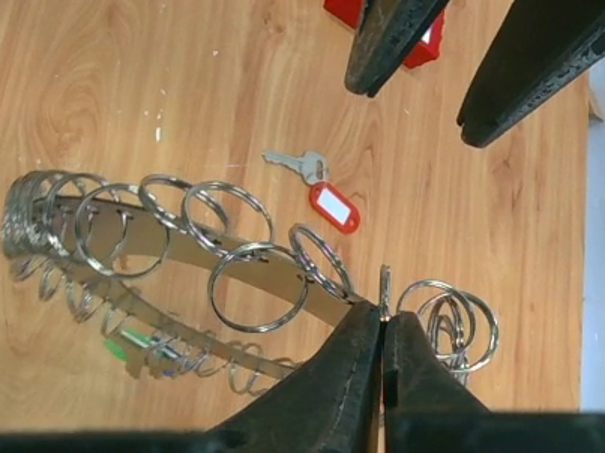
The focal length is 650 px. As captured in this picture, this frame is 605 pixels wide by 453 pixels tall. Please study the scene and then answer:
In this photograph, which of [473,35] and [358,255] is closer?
[358,255]

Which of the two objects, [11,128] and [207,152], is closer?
[11,128]

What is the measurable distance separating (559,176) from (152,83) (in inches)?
17.84

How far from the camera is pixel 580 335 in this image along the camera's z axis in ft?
2.15

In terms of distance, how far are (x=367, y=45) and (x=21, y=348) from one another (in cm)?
26.7

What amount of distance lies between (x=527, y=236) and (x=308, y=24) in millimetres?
304

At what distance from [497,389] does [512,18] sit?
47.1 centimetres

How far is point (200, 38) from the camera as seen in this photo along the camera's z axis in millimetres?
424

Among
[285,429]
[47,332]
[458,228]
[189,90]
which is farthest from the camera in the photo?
[458,228]

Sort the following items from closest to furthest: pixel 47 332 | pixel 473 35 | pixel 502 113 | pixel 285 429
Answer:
pixel 285 429 < pixel 502 113 < pixel 47 332 < pixel 473 35

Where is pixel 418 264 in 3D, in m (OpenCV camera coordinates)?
(0.095, 0.031, 0.517)

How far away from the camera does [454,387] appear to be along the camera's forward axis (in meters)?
0.09

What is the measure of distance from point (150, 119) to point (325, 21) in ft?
0.55

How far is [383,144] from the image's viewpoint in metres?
0.51

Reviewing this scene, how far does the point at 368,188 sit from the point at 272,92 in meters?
0.10

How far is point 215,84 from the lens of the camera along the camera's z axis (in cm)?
42.7

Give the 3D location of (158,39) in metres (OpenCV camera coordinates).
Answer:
(-0.084, -0.112, 0.407)

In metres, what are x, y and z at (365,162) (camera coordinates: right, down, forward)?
(0.050, -0.049, 0.497)

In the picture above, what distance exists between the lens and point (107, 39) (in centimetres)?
38.8

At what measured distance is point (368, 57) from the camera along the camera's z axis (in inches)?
5.57

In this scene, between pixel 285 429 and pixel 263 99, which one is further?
pixel 263 99

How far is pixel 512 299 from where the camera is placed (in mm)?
590

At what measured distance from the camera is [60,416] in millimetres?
346
